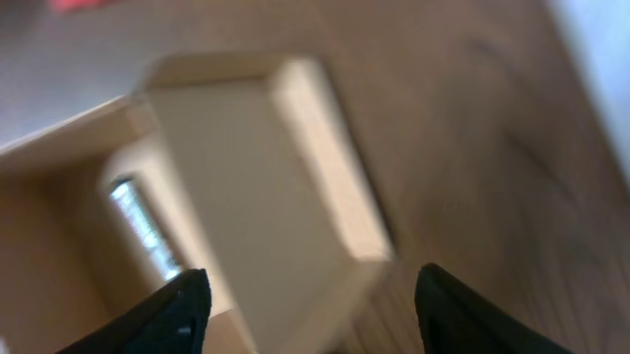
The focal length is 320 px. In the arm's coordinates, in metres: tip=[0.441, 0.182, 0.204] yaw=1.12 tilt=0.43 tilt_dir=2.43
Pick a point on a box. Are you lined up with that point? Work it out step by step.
Box: at (223, 136)
Where the gripper would land: (288, 214)
Error right in the picture: about -0.050 m
Error up in the picture: about 0.064 m
Picture right, in the arm's axes = (cos(yaw), sin(yaw)) = (cos(1.12), sin(1.12)) = (0.436, 0.900)
Picture up, in the arm's axes = (-sin(yaw), cos(yaw)) = (-0.900, 0.436)
Move = error right * picture right + error up * picture up = -0.050 * (0.436, 0.900) + 0.064 * (-0.900, 0.436) = (-0.079, -0.017) m
Goal = tip + move = (0.441, 0.182) + (-0.079, -0.017) = (0.362, 0.165) m
Length of the move = sqrt((-0.079)^2 + (-0.017)^2) = 0.081 m
Lined up (within 0.02 m)? 0.081 >= 0.02, so no
